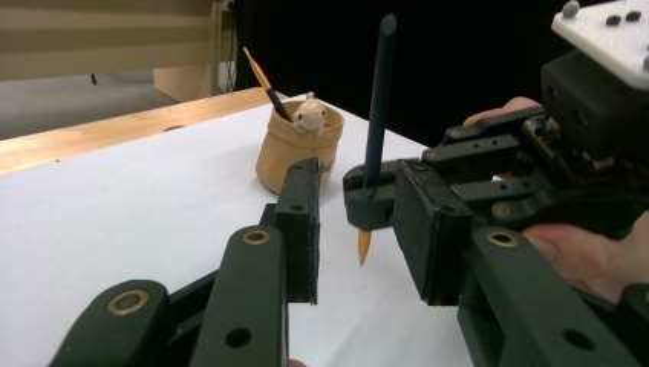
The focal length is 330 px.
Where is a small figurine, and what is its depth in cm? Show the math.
Location: (309, 116)
Opposite edges: (302, 131), (321, 105)
Apparent size = √((321 - 302)² + (131 - 105)²) = 32 px
Physical size ≈ 2.8 cm
Depth = focal length × physical size / apparent size = 330 × 2.8 / 32 = 28.9 cm
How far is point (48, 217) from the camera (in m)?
0.258
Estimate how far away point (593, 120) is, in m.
0.125
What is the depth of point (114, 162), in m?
0.331
